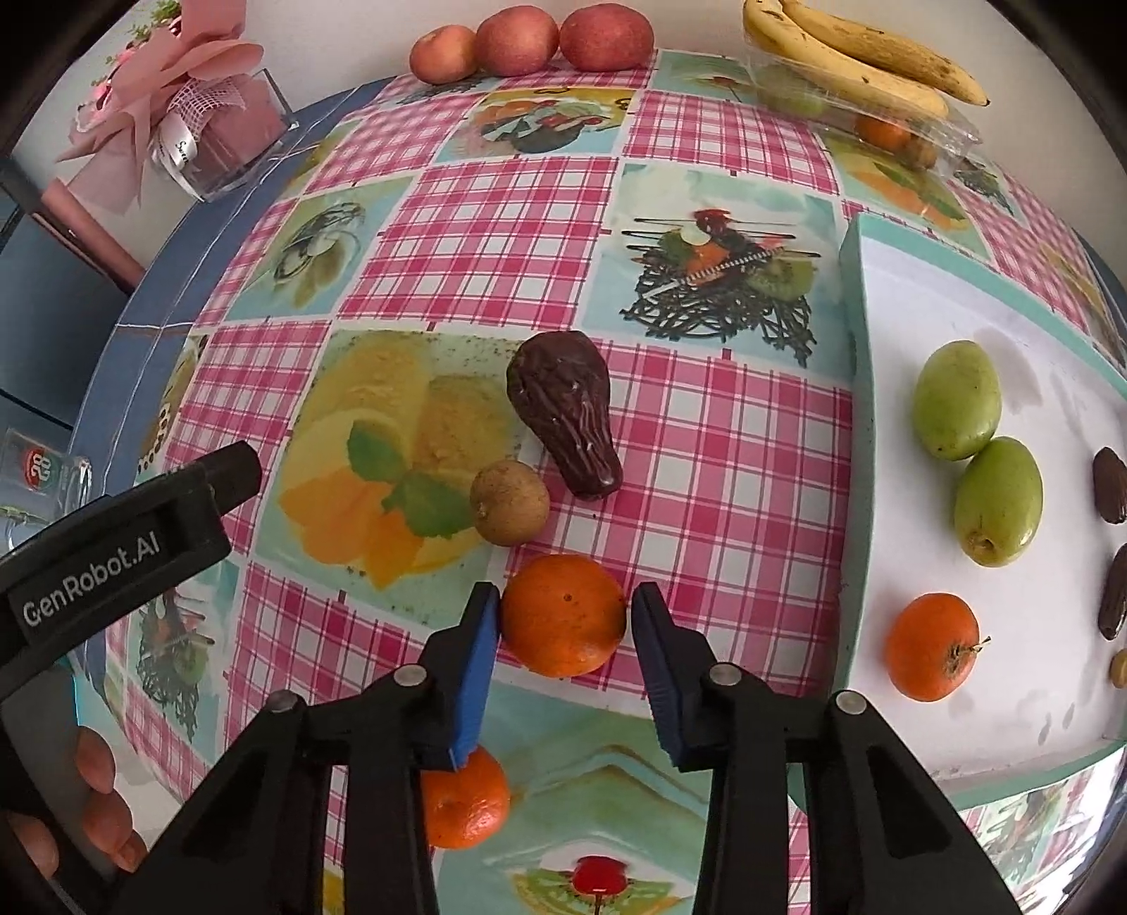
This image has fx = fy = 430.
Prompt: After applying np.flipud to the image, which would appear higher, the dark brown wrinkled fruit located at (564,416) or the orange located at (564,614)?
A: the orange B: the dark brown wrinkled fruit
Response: A: the orange

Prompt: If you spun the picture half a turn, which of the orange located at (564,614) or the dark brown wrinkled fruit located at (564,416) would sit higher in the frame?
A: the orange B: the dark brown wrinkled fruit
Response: A: the orange

